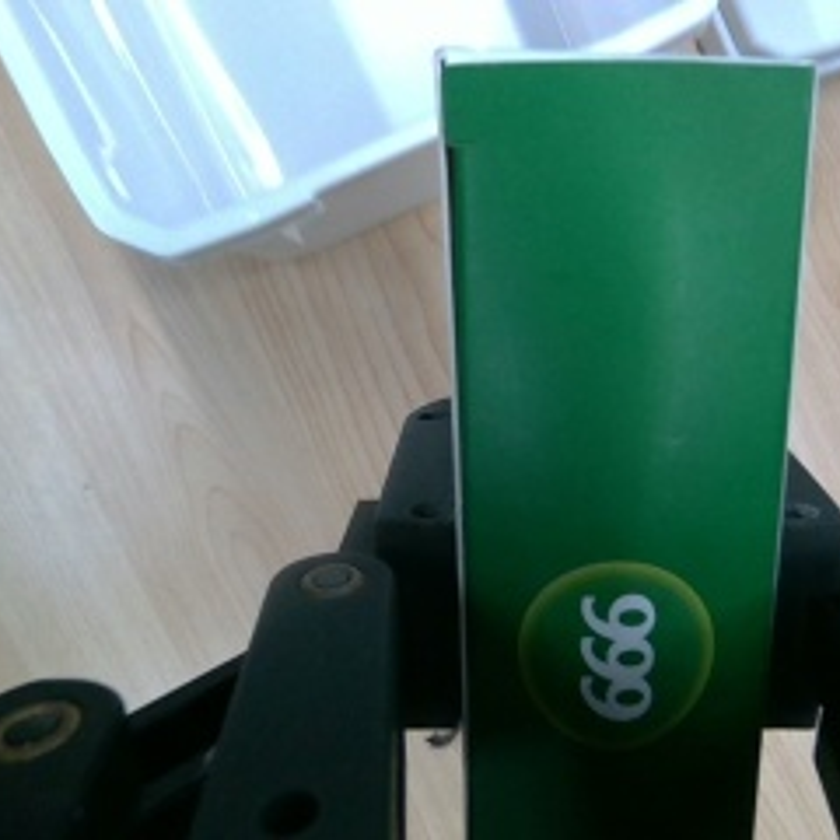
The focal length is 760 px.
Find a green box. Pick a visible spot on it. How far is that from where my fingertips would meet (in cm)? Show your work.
Where the fingertips would meet: at (576, 463), depth ≈ 11.2 cm
Green box: at (628, 162), depth ≈ 6.3 cm
Ahead = object depth - fingertip depth = 6.3 - 11.2 = -4.9 cm
Right of the fingertips ≈ 0.0 cm
Down from the fingertips ≈ -2.8 cm
Distance = √(ahead² + right² + down²) = √((-4.9)² + 0.0² + (-2.8)²) = 5.6 cm
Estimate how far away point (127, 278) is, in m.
0.310
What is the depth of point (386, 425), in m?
0.324
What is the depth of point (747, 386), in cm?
6.8
